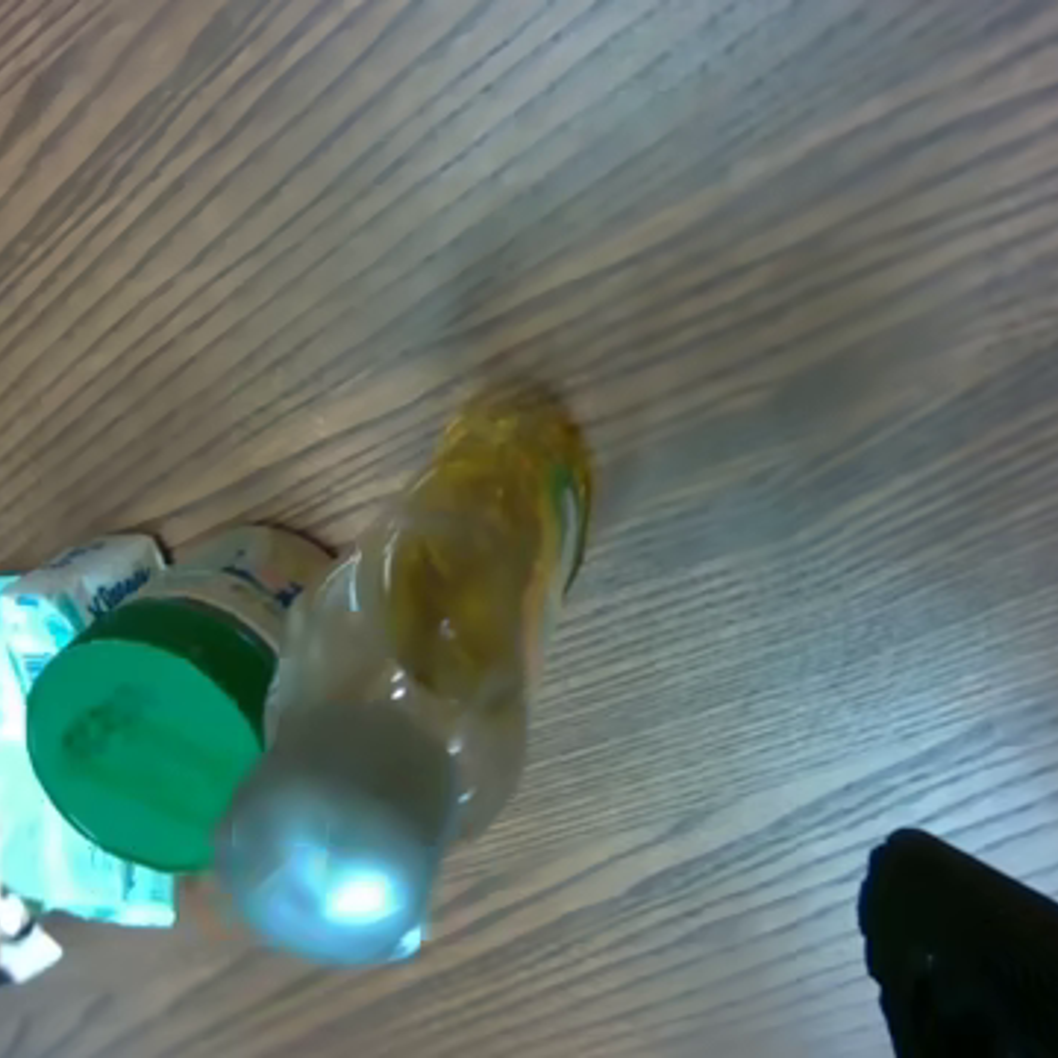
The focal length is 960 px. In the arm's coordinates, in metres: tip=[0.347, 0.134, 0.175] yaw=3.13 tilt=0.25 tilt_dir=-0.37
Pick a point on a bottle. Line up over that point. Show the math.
Bottle: pixel (392, 765)
Spot straight below the gripper: (537, 529)
Offset right in the picture ≈ -0.011 m
Offset up in the picture ≈ -0.009 m
Picture right, in the arm's axes = (cos(yaw), sin(yaw)) = (cos(3.13), sin(3.13)) = (-1.000, 0.012)
Picture up, in the arm's axes = (-sin(yaw), cos(yaw)) = (-0.012, -1.000)
Move = offset right × picture right + offset up × picture up = -0.011 × (-1.000, 0.012) + (-0.009) × (-0.012, -1.000) = (0.011, 0.009) m
Goal = tip + move = (0.347, 0.134) + (0.011, 0.009) = (0.358, 0.143) m
Distance to move = √(0.011² + 0.009²) = 0.014 m
Already lined up (within 0.02 m)? 0.014 < 0.02, so yes
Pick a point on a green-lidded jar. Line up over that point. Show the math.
Green-lidded jar: pixel (148, 692)
Spot straight below the gripper: (537, 529)
Offset right in the picture ≈ -0.090 m
Offset up in the picture ≈ -0.048 m
Picture right, in the arm's axes = (cos(yaw), sin(yaw)) = (cos(3.13), sin(3.13)) = (-1.000, 0.012)
Picture up, in the arm's axes = (-sin(yaw), cos(yaw)) = (-0.012, -1.000)
Move = offset right × picture right + offset up × picture up = -0.090 × (-1.000, 0.012) + (-0.048) × (-0.012, -1.000) = (0.091, 0.047) m
Goal = tip + move = (0.347, 0.134) + (0.091, 0.047) = (0.438, 0.181) m
Distance to move = √(0.091² + 0.047²) = 0.102 m
Already lined up (within 0.02 m)? 0.102 ≥ 0.02, so no
